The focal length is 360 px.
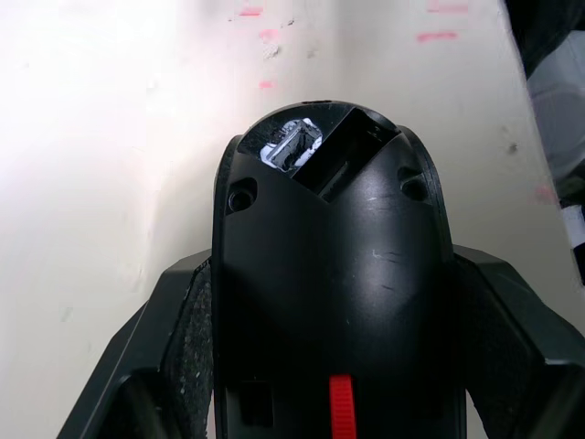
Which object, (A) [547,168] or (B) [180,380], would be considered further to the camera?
(A) [547,168]

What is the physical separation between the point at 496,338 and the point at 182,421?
0.06 m

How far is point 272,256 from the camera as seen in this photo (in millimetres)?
81

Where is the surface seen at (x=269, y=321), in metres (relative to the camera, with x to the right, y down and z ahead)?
(-0.005, 0.022, 0.077)

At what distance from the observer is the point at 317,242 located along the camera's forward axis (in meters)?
0.08

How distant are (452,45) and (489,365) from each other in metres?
0.17

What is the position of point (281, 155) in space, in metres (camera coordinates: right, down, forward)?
(-0.003, -0.016, 0.089)

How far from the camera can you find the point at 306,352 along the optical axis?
75 millimetres

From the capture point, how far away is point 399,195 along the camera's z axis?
85mm

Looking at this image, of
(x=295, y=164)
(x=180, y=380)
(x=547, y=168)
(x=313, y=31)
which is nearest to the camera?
(x=180, y=380)

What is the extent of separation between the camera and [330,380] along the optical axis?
71mm

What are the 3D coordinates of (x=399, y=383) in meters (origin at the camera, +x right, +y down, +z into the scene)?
(0.022, 0.033, 0.073)

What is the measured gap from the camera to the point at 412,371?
74 mm

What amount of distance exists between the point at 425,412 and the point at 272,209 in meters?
0.05

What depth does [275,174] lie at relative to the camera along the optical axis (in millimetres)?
86

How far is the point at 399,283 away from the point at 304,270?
2.1 cm

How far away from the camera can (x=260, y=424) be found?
0.239 feet

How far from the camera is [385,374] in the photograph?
0.239 ft

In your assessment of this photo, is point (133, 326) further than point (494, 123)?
No

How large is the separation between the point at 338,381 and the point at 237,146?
2.34 inches

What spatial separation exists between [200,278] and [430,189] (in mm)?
57

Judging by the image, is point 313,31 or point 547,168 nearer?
point 547,168

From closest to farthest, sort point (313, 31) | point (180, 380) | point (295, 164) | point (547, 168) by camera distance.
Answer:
point (180, 380)
point (295, 164)
point (547, 168)
point (313, 31)
